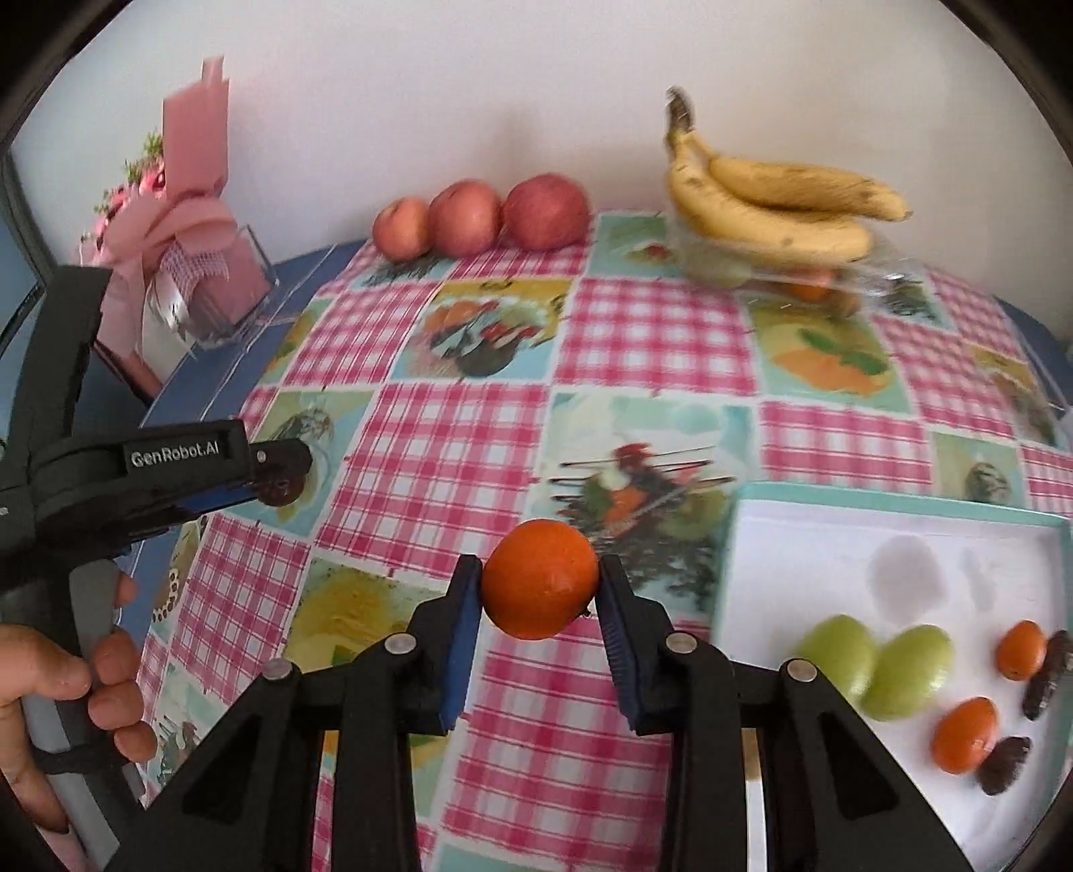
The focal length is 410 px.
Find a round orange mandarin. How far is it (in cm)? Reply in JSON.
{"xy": [540, 589], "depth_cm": 10.4}
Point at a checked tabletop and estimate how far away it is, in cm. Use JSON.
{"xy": [470, 430], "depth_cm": 24.1}
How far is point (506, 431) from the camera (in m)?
0.235
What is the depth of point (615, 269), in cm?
30.7
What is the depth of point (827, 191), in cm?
19.4
